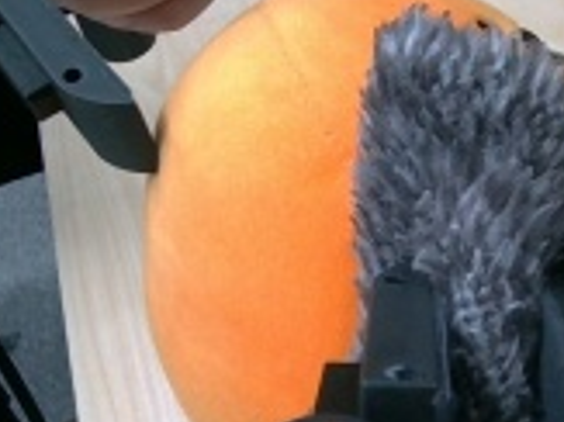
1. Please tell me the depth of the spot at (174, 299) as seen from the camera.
About 0.139 meters.
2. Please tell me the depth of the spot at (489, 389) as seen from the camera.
About 0.084 meters.
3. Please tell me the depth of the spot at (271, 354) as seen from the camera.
About 0.123 meters.
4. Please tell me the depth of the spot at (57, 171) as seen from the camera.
About 0.399 meters.
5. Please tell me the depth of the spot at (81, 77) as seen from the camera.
About 0.139 meters.
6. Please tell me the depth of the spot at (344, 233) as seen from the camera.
About 0.119 meters.
